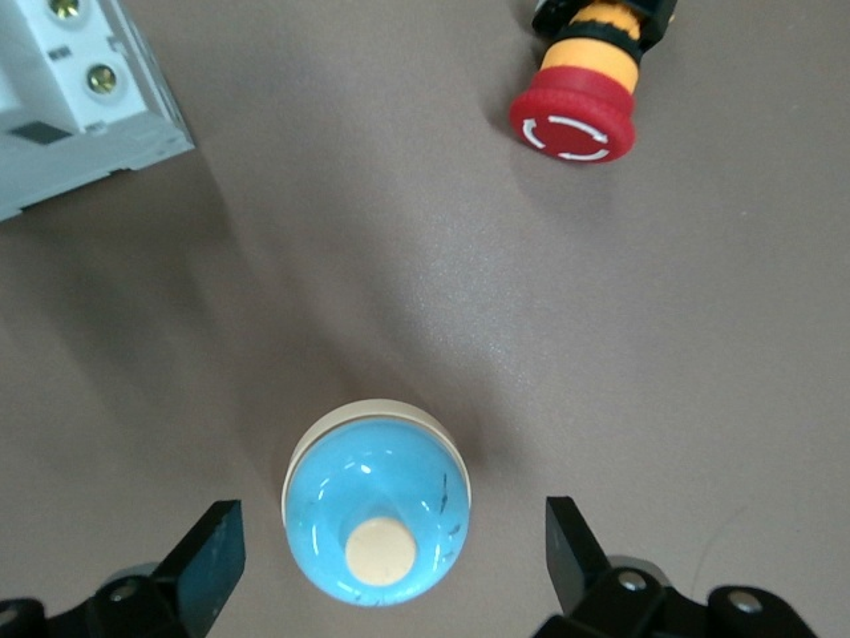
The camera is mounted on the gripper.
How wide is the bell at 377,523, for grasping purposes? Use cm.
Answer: 5.8 centimetres
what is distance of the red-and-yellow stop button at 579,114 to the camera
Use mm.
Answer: 142 millimetres
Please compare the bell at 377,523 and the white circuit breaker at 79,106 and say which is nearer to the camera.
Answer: The white circuit breaker
